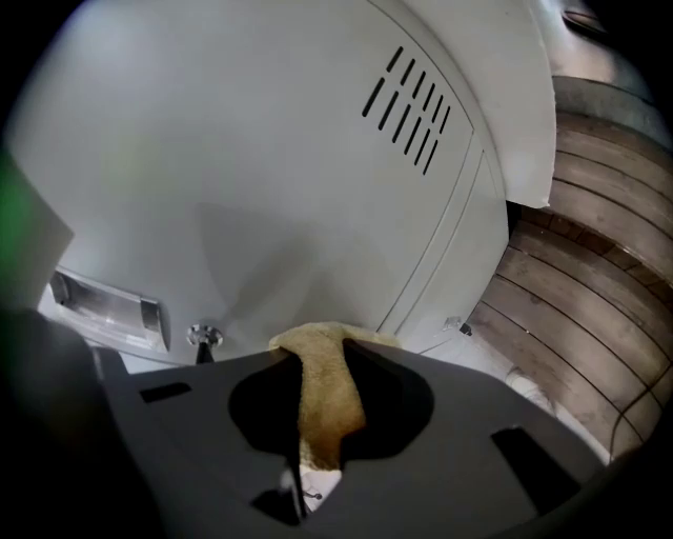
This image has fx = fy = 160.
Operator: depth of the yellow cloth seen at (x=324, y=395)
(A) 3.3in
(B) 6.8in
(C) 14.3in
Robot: A
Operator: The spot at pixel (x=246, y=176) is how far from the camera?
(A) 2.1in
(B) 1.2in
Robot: A
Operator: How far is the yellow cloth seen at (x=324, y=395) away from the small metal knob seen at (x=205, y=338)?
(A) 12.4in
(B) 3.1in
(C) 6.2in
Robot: B
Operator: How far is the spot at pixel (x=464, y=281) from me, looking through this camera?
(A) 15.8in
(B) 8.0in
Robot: B
